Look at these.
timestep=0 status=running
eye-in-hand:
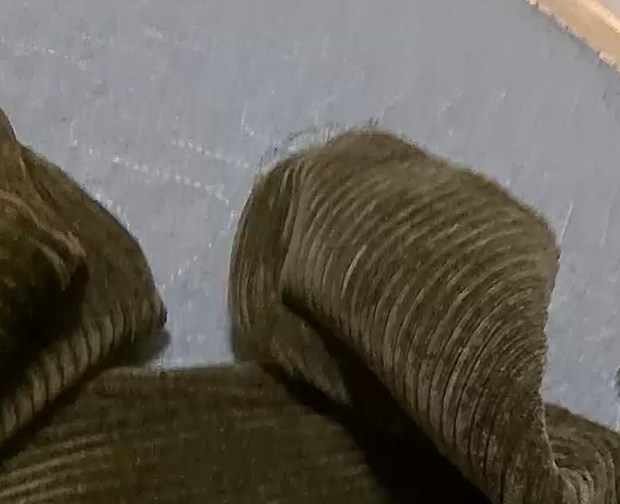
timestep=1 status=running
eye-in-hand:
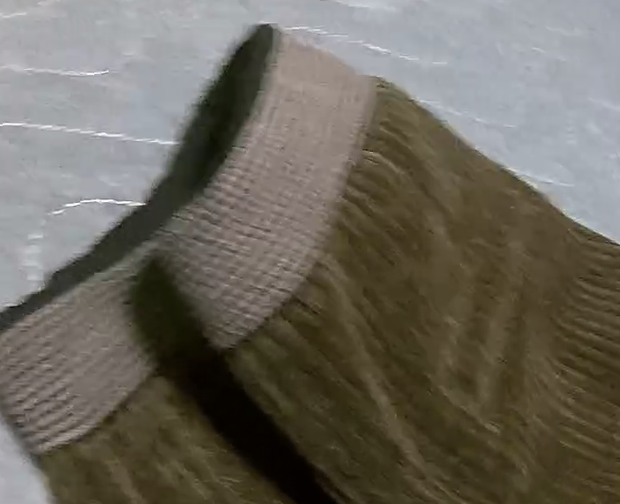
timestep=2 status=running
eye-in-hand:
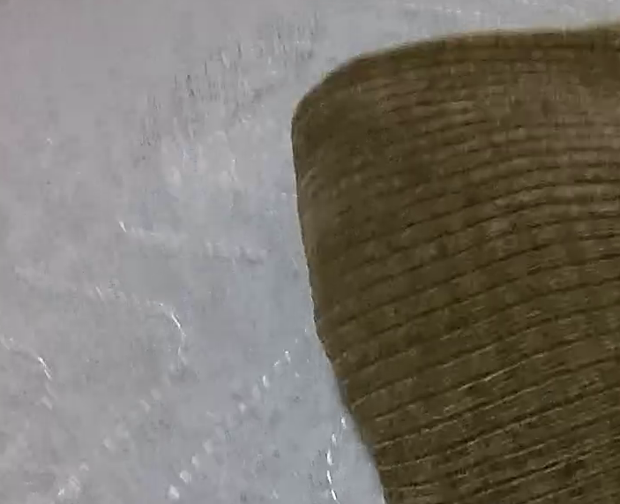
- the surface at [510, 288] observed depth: 162 mm
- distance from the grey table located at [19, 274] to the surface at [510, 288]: 212 mm
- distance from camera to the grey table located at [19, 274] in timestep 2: 275 mm
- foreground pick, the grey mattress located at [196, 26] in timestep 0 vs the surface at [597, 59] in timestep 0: the grey mattress located at [196, 26] in timestep 0
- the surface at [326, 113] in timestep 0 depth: 466 mm
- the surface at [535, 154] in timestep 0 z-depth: 522 mm
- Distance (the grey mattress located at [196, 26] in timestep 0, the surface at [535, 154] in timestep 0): 298 mm
